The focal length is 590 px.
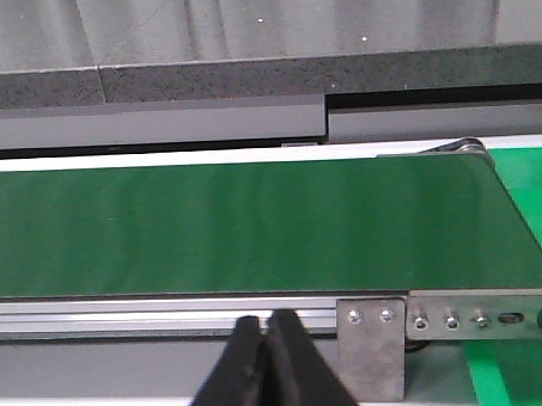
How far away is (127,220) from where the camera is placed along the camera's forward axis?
1.199 ft

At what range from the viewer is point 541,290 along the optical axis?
0.923 feet

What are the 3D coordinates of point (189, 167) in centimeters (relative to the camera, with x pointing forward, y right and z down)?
(42.2, -5.8, -2.5)

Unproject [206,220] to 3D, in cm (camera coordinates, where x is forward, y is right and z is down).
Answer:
(36.0, -4.0, 1.1)

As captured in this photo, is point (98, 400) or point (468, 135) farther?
point (468, 135)

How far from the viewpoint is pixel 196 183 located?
0.402m

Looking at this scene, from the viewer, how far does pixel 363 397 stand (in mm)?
320

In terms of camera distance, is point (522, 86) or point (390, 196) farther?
point (522, 86)

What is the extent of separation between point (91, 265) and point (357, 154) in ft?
1.075

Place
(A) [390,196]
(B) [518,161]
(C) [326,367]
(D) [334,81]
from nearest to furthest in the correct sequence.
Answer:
(C) [326,367] → (A) [390,196] → (B) [518,161] → (D) [334,81]

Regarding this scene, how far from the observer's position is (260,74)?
0.570 m

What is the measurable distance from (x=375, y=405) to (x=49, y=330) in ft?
0.582

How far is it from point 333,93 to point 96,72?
232mm

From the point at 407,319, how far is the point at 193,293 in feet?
0.351

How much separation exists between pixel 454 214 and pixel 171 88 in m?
0.333

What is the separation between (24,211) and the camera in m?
0.382

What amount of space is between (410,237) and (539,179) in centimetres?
21.9

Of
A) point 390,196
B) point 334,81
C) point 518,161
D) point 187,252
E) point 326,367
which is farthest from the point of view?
point 334,81

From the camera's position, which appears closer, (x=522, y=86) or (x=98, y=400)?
(x=98, y=400)

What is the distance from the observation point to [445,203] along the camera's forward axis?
1.177ft

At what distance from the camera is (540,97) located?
58.9cm

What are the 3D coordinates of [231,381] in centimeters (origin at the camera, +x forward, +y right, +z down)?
(8.7, -0.6, 2.6)

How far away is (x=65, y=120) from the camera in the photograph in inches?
23.97
